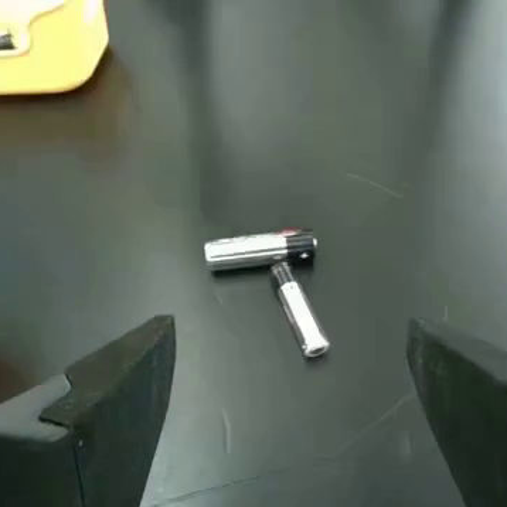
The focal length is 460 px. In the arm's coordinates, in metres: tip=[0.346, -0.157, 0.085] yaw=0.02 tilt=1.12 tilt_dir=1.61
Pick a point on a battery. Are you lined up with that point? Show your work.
Battery: at (259, 249)
Spot straight below the gripper: (287, 462)
Gap right in the image ≈ -0.008 m
Gap up in the image ≈ 0.090 m
Image right, in the arm's axes = (cos(yaw), sin(yaw)) = (cos(0.02), sin(0.02)) = (1.000, 0.020)
Image up, in the arm's axes = (-sin(yaw), cos(yaw)) = (-0.020, 1.000)
Move = gap right × image right + gap up × image up = -0.008 × (1.000, 0.020) + 0.090 × (-0.020, 1.000) = (-0.010, 0.090) m
Target = tip + move = (0.346, -0.157) + (-0.010, 0.090) = (0.336, -0.067) m
Length of the move = √((-0.010)² + 0.090²) = 0.091 m
Lined up (within 0.02 m)? 0.091 ≥ 0.02, so no
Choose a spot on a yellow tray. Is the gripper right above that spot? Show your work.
Yellow tray: at (57, 27)
Spot straight below the gripper: (287, 462)
Gap right in the image ≈ -0.139 m
Gap up in the image ≈ 0.259 m
Image right, in the arm's axes = (cos(yaw), sin(yaw)) = (cos(0.02), sin(0.02)) = (1.000, 0.020)
Image up, in the arm's axes = (-sin(yaw), cos(yaw)) = (-0.020, 1.000)
Move = gap right × image right + gap up × image up = -0.139 × (1.000, 0.020) + 0.259 × (-0.020, 1.000) = (-0.144, 0.256) m
Target = tip + move = (0.346, -0.157) + (-0.144, 0.256) = (0.202, 0.099) m
Length of the move = √((-0.144)² + 0.256²) = 0.294 m
Lined up (within 0.02 m)? 0.294 ≥ 0.02, so no
